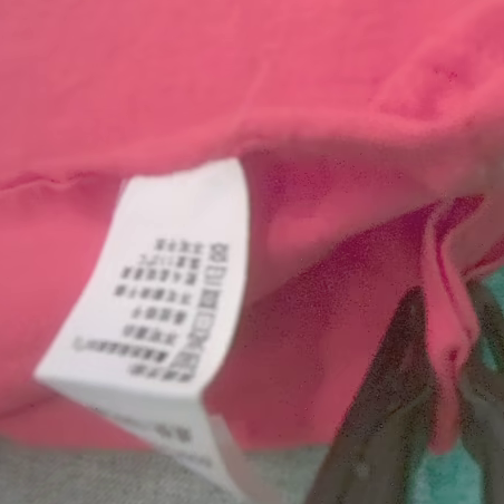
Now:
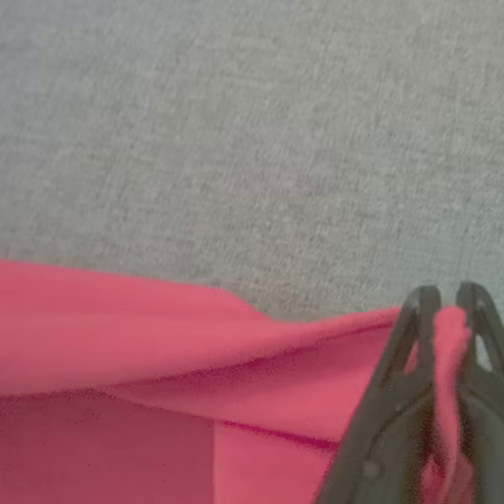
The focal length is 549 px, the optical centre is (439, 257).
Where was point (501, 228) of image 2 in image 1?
out of view
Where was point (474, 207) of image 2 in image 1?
out of view
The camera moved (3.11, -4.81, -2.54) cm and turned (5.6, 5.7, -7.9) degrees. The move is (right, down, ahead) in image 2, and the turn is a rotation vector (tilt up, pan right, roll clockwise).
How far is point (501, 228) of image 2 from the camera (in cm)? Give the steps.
Same point in image 1: out of view, so can't triangulate
Depth ≈ 14.9 cm
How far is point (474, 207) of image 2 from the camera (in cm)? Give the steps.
Same point in image 1: out of view, so can't triangulate
Depth ≈ 15.2 cm
